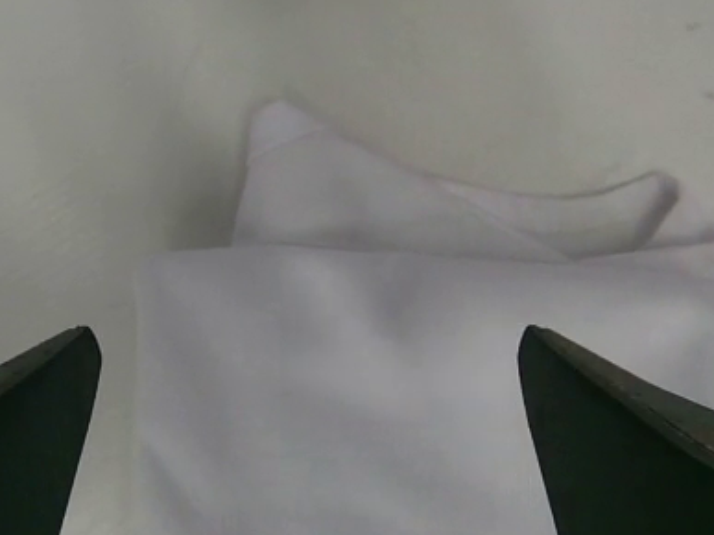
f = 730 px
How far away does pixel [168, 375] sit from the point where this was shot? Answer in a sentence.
In this image, the depth of pixel [168, 375] is roughly 24.3 centimeters.

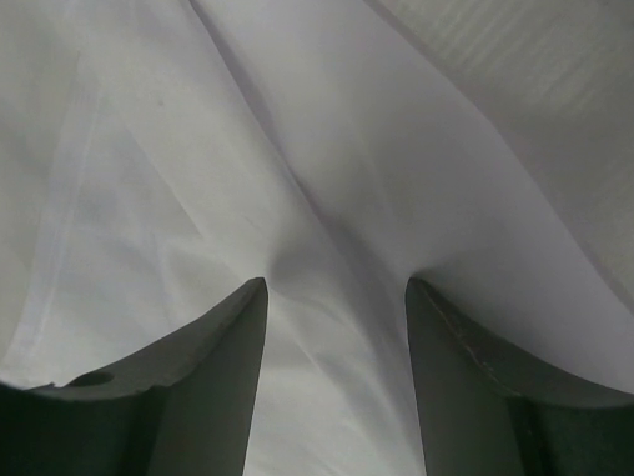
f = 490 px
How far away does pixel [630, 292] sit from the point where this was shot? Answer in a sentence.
In this image, the depth of pixel [630, 292] is roughly 12.1 centimeters.

